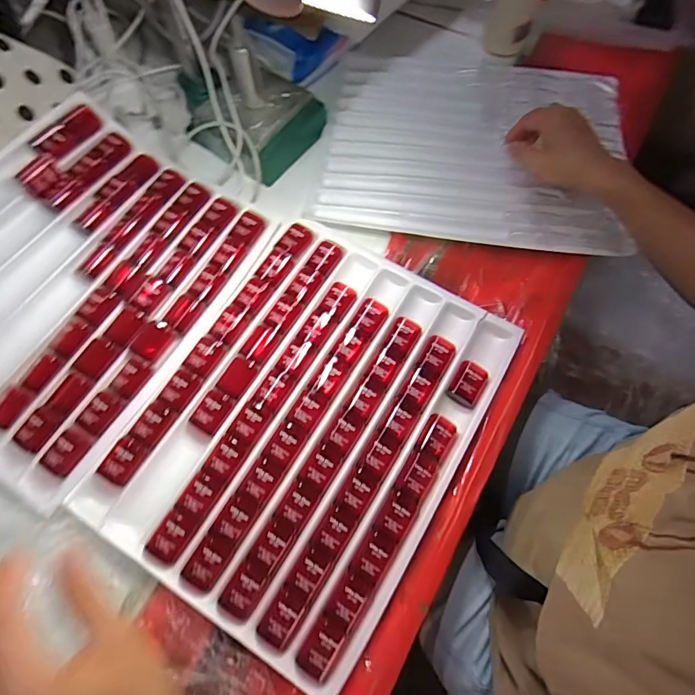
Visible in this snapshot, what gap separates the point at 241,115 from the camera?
0.572 metres

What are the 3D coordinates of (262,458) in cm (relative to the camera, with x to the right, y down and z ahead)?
(-8.1, 10.6, 43.3)

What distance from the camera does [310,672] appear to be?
0.373 m

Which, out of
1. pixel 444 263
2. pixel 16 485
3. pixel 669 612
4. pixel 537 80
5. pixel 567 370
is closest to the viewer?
pixel 669 612

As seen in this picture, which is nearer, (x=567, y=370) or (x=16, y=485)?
(x=16, y=485)

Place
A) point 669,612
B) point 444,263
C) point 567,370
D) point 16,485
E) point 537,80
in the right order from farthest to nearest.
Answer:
point 567,370 → point 537,80 → point 444,263 → point 16,485 → point 669,612

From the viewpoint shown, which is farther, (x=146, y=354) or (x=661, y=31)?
(x=661, y=31)

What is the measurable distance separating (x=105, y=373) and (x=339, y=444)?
25.8 centimetres

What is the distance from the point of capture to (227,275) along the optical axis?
0.521m

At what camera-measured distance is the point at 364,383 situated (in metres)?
0.461

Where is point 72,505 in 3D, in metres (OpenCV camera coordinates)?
(-0.257, 0.148, 0.421)

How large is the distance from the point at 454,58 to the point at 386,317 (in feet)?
1.451

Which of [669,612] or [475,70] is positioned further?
[475,70]

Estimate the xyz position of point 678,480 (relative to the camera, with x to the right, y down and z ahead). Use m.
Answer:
(0.210, 0.084, 0.286)

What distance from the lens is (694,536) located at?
241 millimetres

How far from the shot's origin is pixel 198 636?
39.3cm

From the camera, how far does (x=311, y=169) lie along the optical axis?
589 millimetres

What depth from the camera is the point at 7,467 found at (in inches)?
17.47

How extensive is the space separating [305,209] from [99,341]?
284 millimetres

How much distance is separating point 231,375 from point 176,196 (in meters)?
0.244

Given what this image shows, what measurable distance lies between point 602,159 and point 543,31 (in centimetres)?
30.2

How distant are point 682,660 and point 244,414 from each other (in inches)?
14.22

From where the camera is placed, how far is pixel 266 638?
38.1 centimetres
